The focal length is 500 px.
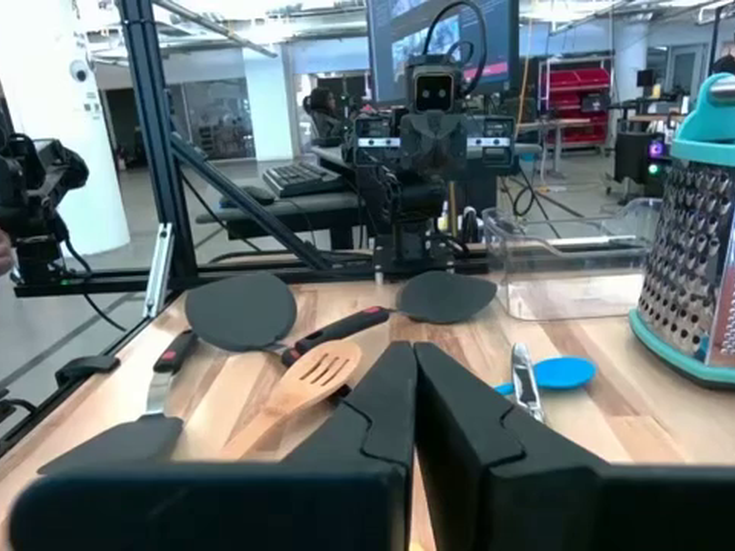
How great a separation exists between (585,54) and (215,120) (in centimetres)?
361.5

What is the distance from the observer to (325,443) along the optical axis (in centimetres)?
6.2

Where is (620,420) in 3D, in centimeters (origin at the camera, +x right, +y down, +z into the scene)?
(20.4, 11.6, 39.7)

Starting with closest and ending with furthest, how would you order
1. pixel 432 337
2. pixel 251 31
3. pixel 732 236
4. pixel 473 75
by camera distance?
pixel 732 236, pixel 432 337, pixel 473 75, pixel 251 31

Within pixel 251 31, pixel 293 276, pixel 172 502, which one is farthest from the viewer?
pixel 251 31

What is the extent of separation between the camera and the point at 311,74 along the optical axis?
474.6 centimetres

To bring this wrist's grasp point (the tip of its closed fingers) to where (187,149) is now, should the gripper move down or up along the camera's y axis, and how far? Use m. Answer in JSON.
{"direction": "up", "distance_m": 0.202}

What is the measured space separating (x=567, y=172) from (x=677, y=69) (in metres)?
1.329

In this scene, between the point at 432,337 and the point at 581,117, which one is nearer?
the point at 432,337

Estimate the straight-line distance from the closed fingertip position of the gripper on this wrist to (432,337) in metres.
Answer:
0.463

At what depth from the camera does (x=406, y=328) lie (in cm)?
59.1

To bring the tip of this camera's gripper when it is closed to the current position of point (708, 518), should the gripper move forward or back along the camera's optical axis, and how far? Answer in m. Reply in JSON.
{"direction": "back", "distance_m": 0.074}

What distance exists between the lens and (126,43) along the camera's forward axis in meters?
0.680

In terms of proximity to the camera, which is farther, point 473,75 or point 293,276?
point 473,75

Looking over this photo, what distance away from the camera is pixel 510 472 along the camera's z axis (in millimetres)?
55

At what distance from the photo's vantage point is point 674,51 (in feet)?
15.338

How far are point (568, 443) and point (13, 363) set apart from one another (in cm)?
311.5

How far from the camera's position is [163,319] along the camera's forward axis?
0.671 metres

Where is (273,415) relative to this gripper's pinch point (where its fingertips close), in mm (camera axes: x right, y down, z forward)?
(-86, 94, 291)

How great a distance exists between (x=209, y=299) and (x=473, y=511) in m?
0.565

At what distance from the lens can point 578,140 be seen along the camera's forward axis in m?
5.028

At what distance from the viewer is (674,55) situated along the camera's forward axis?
4.677 meters

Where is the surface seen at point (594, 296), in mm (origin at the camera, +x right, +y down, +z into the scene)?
(282, 26, 616)

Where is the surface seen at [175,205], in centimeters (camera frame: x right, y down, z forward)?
(-28.6, -10.4, 74.1)

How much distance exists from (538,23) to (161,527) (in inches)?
216.98

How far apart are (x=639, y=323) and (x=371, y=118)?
0.366 m
